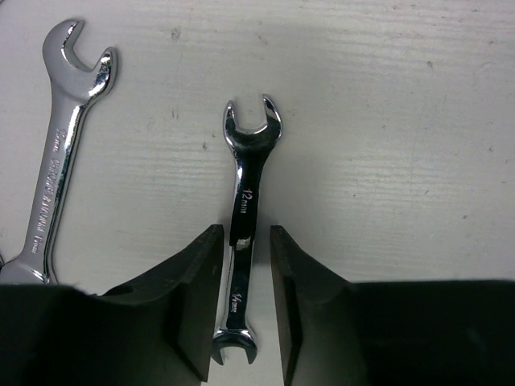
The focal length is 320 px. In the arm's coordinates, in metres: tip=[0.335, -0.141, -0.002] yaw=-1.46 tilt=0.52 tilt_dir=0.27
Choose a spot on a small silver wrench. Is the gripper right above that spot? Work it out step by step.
Small silver wrench: pixel (243, 193)
Spot straight below the gripper: (247, 231)
Error right in the image: about -0.001 m
Error up in the image: about 0.021 m
Image right, in the arm's axes = (cos(yaw), sin(yaw)) = (cos(-1.46), sin(-1.46)) = (0.111, -0.994)
Image up, in the arm's axes = (-sin(yaw), cos(yaw)) = (0.994, 0.111)
Move = error right * image right + error up * image up = -0.001 * (0.111, -0.994) + 0.021 * (0.994, 0.111) = (0.021, 0.003) m
Target = tip + move = (0.335, -0.141) + (0.021, 0.003) = (0.356, -0.138) m
Length of the move = sqrt(0.021^2 + 0.003^2) = 0.021 m
Lined up (within 0.02 m)? 0.021 >= 0.02, so no
